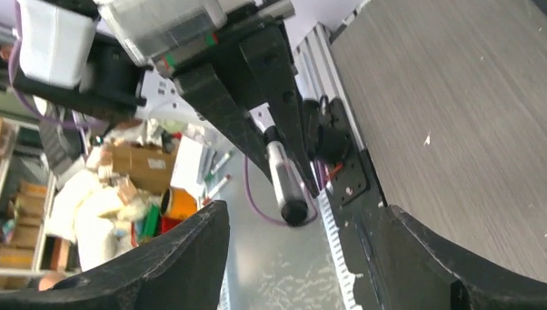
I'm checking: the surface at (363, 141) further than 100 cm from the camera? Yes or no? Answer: no
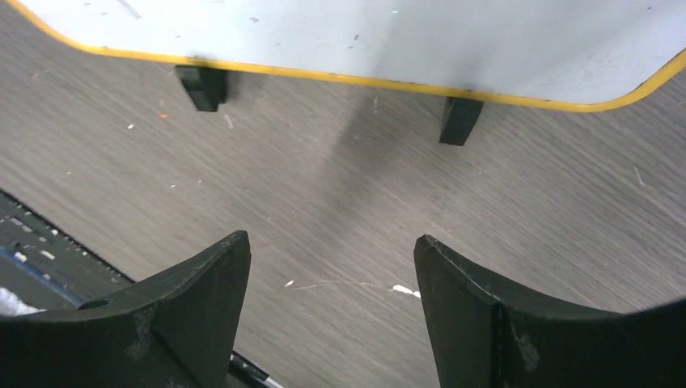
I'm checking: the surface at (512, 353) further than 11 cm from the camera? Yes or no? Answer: no
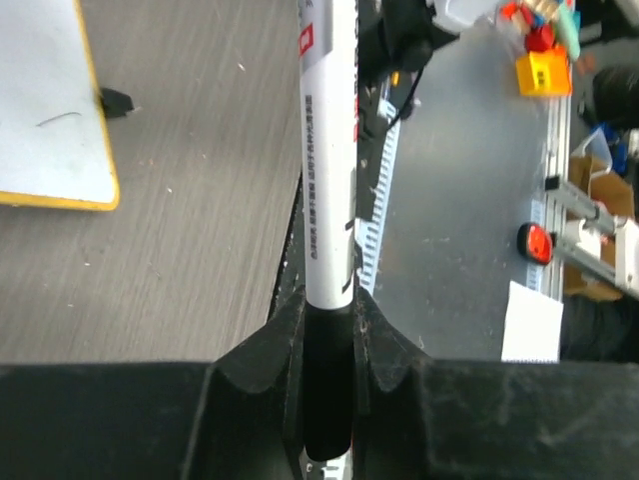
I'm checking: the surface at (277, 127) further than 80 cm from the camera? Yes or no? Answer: no
